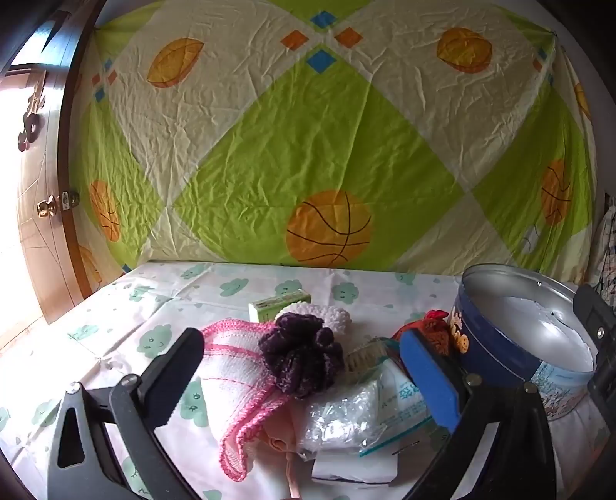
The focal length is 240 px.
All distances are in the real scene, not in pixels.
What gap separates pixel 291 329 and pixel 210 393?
0.259 feet

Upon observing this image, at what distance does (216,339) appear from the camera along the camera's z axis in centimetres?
19.0

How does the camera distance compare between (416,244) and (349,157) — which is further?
(416,244)

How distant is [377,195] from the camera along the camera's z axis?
1.160 feet

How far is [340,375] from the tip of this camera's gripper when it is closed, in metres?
0.060

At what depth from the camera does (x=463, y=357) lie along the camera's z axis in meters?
0.191

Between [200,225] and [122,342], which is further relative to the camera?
[200,225]

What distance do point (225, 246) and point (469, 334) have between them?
0.420 meters

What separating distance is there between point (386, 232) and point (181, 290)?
0.375 meters

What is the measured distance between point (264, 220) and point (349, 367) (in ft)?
0.960

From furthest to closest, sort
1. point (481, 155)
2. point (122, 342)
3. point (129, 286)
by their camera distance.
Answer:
point (129, 286)
point (481, 155)
point (122, 342)

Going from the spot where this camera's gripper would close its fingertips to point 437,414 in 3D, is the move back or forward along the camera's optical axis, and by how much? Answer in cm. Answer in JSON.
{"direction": "back", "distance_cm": 6.9}

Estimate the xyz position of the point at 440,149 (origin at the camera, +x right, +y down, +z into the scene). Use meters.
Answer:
(0.229, -0.186, 0.304)

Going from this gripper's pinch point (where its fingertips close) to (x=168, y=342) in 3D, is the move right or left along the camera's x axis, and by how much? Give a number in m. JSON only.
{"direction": "left", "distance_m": 0.166}

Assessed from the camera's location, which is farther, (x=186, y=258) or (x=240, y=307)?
(x=186, y=258)

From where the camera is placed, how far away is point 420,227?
1.235ft

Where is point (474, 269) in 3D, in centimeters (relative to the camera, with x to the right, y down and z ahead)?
(25.9, 1.0, 28.4)

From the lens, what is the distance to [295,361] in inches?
5.43

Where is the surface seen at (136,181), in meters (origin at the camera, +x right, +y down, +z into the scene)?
(-0.360, -0.178, 0.399)

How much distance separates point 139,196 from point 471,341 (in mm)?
619

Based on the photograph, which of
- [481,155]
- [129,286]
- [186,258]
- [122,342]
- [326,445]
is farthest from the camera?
[186,258]

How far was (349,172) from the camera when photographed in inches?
13.52

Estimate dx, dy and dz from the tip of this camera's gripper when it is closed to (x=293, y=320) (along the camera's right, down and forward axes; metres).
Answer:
(-0.005, 0.005, 0.031)

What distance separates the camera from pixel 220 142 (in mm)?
352

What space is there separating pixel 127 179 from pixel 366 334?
56.0 cm

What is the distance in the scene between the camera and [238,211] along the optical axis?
15.78 inches

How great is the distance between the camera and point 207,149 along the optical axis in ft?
1.177
